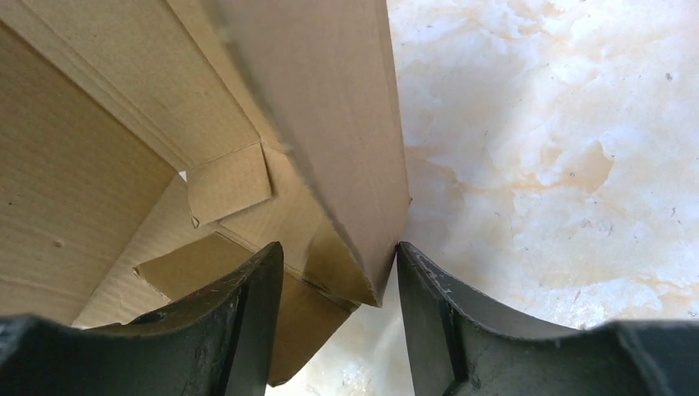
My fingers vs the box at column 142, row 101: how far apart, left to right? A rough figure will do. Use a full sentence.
Laterally, the box at column 142, row 101 lies away from the gripper tips by 9 cm left.
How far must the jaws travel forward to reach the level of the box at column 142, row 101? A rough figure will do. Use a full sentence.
Counting only the direction the gripper points, the box at column 142, row 101 is ahead of the jaw tips by 6 cm.
